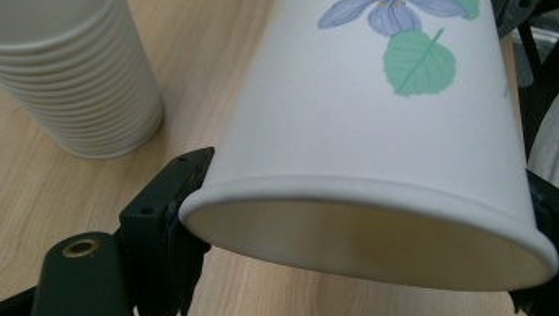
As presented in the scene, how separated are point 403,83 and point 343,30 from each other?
0.052ft

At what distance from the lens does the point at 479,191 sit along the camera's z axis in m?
0.053

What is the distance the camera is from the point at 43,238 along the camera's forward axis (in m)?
0.206

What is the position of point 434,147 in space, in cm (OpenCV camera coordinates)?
(2.5, -0.2, 5.5)

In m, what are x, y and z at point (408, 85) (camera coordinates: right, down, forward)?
(0.022, -0.012, 0.060)

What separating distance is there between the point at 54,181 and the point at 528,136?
34.5cm

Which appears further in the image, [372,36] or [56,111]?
[56,111]

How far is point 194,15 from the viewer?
294mm

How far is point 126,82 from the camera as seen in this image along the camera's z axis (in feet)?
0.635

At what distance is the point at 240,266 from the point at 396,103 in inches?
6.65

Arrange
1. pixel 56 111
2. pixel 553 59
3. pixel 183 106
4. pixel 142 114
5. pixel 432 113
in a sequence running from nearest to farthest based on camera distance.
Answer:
1. pixel 432 113
2. pixel 56 111
3. pixel 142 114
4. pixel 183 106
5. pixel 553 59

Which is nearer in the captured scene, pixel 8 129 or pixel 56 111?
pixel 56 111

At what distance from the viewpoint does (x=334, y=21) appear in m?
0.068

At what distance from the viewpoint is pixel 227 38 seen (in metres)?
0.285

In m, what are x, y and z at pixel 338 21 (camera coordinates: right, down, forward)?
(0.011, -0.026, 0.067)

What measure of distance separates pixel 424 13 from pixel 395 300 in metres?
0.178

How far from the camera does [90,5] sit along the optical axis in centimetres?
15.4

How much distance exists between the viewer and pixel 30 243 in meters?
0.204

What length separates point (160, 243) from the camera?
0.070 metres

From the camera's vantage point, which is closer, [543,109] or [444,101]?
[444,101]

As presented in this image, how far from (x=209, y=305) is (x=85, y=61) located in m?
0.137

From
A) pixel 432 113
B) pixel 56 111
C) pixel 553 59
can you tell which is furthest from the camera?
pixel 553 59

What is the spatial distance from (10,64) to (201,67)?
130mm
